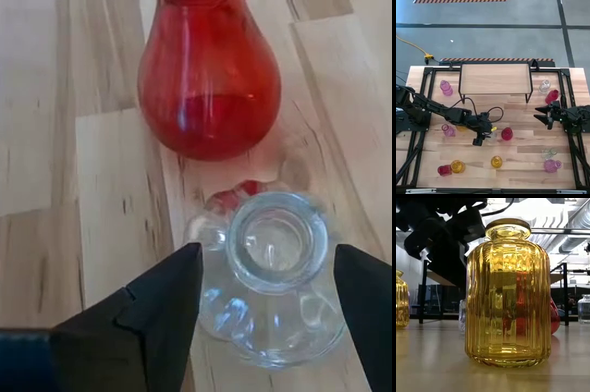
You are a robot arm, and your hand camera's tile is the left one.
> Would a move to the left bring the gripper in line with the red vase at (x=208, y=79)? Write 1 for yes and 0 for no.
1
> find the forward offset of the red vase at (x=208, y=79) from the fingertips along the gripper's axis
Still 4.6 cm.
